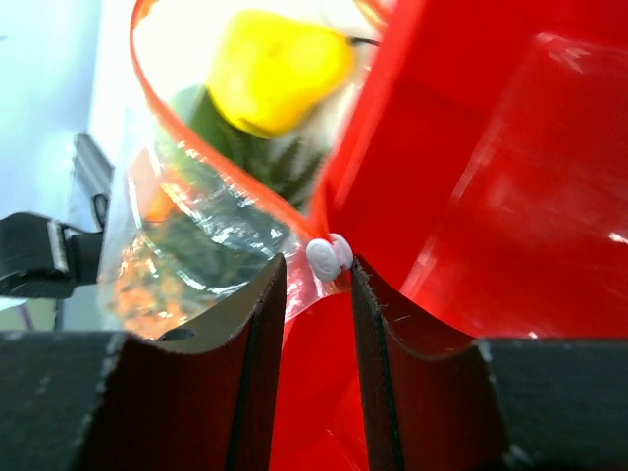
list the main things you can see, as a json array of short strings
["clear plastic bag with orange edging", "yellow pepper-like item", "white slider", "red container", "black gripper fingers"]
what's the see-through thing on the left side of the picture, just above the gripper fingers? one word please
bag
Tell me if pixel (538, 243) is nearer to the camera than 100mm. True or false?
false
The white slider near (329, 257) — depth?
139mm
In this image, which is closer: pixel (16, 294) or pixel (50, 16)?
pixel (16, 294)
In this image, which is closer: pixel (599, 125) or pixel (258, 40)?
pixel (599, 125)
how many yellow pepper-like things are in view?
just one
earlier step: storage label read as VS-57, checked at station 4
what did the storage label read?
the storage label read VS-57.
